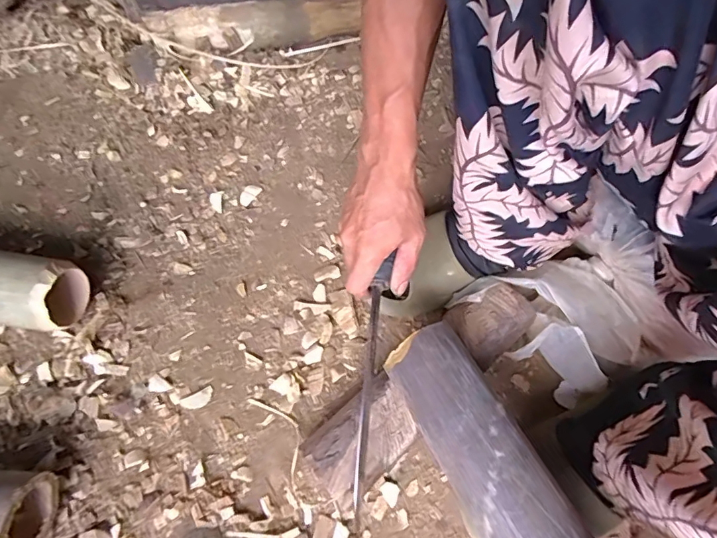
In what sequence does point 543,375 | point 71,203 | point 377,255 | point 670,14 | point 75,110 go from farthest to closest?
point 75,110, point 71,203, point 543,375, point 377,255, point 670,14

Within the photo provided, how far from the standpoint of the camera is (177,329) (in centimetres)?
53.7

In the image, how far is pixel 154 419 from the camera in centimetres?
49.8

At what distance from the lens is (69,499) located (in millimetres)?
462

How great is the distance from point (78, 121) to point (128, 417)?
16.58 inches

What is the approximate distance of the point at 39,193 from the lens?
0.609m

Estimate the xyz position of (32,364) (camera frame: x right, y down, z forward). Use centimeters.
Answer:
(-34.8, 10.1, 51.8)

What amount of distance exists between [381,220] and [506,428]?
197 millimetres

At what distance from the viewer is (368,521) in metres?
0.456

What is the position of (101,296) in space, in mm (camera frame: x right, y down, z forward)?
(-295, 31, 551)

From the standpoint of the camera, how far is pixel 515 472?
35.6 cm

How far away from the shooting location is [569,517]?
0.347 m

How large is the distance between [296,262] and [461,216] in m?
0.231

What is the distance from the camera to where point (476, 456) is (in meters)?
0.363

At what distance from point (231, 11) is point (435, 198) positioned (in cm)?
41.4

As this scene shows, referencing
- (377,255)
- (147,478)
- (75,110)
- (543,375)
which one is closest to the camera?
(377,255)

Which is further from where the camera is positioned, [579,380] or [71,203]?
[71,203]

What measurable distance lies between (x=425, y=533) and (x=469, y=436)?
14.9cm

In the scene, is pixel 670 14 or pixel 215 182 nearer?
pixel 670 14

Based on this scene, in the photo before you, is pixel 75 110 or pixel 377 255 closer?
pixel 377 255

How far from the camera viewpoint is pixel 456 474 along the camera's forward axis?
370 mm

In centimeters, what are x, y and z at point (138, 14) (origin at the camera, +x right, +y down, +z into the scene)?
(-33.1, -38.5, 69.6)

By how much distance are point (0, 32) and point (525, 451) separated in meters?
0.933
